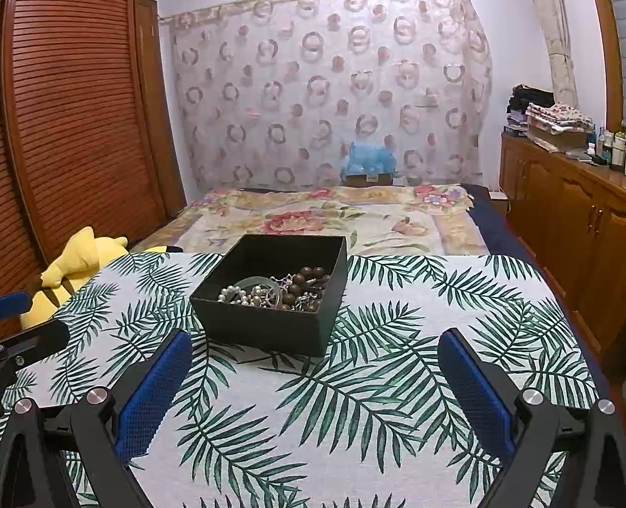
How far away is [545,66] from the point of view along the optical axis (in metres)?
1.341

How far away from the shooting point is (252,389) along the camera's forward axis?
24.2cm

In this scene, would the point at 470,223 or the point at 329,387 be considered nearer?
the point at 329,387

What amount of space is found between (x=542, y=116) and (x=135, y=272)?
6.143ft

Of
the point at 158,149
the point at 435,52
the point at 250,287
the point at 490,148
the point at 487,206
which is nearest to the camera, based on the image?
the point at 250,287

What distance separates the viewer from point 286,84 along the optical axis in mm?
1880

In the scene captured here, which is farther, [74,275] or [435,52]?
[435,52]

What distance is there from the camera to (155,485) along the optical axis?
15.9 cm

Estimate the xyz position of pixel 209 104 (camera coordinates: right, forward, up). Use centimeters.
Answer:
(-78.6, 201.2, 112.6)

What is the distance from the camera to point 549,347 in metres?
0.218

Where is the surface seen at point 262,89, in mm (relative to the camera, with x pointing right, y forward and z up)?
(-361, 1914, 1165)

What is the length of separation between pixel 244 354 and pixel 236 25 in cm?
228.2

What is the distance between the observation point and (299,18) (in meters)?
1.620

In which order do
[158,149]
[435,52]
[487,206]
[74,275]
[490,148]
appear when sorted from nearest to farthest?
[74,275]
[487,206]
[158,149]
[435,52]
[490,148]

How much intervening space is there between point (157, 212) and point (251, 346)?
1.326 meters

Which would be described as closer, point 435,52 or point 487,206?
point 487,206

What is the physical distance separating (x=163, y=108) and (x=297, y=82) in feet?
3.543

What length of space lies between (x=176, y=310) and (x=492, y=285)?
1.255 feet

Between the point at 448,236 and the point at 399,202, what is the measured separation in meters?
0.353

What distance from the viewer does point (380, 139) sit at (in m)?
1.981

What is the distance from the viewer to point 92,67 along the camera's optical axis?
80.3 cm

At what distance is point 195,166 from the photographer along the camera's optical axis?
2289mm

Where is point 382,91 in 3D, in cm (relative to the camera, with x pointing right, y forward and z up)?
(46.9, 181.5, 109.6)
